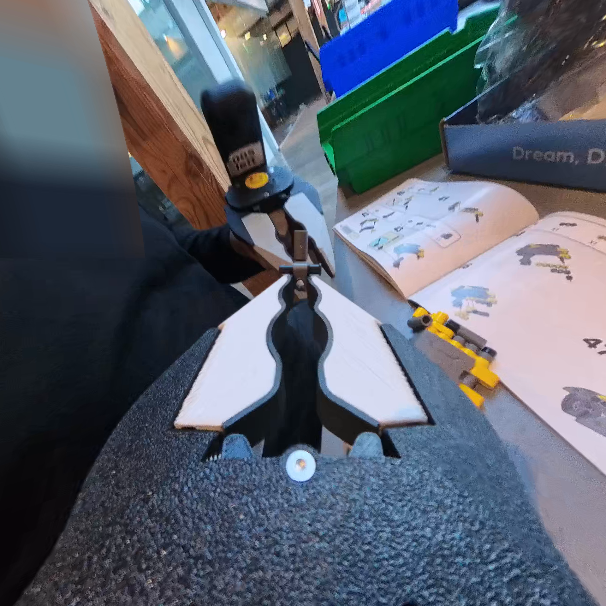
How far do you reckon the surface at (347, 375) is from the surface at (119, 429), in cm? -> 6.1
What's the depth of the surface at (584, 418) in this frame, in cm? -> 12.3
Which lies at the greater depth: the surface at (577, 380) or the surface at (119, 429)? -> surface at (577, 380)
